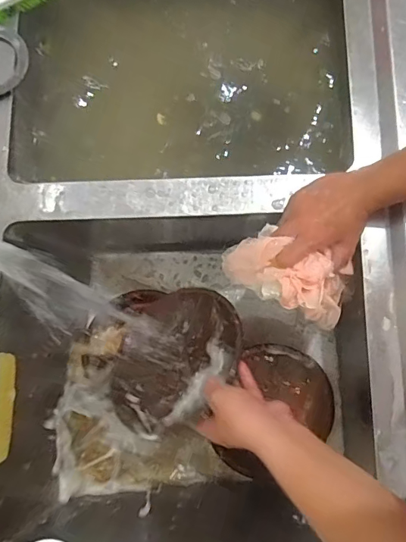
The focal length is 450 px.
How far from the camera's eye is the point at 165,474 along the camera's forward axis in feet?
2.652

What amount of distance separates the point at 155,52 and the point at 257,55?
0.594ft

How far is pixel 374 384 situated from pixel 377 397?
16mm

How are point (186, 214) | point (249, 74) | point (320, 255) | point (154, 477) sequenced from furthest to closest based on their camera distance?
point (154, 477) → point (249, 74) → point (186, 214) → point (320, 255)

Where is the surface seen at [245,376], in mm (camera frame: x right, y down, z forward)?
(60, 129, 574)

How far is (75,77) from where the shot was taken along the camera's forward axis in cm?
70.5

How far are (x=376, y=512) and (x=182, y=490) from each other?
1.427 ft

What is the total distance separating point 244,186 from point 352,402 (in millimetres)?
452

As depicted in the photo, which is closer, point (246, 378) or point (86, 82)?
point (246, 378)

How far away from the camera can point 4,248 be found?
474 mm

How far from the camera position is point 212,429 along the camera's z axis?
554mm

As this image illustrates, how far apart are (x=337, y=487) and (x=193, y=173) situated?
0.449 meters

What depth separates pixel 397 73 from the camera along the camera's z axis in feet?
1.776

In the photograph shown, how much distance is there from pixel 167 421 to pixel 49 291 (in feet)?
0.723

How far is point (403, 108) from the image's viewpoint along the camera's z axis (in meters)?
0.541

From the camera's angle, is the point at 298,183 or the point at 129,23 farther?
the point at 129,23

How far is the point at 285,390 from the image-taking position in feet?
2.467

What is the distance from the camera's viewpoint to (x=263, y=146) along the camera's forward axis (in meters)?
0.672

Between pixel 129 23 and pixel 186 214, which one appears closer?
pixel 186 214

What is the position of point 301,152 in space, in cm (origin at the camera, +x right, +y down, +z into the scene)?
(15.4, -18.0, 65.2)

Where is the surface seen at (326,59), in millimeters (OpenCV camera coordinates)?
(198, -335, 664)

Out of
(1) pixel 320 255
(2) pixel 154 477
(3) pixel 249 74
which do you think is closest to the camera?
(1) pixel 320 255

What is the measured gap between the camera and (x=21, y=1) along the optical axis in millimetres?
641
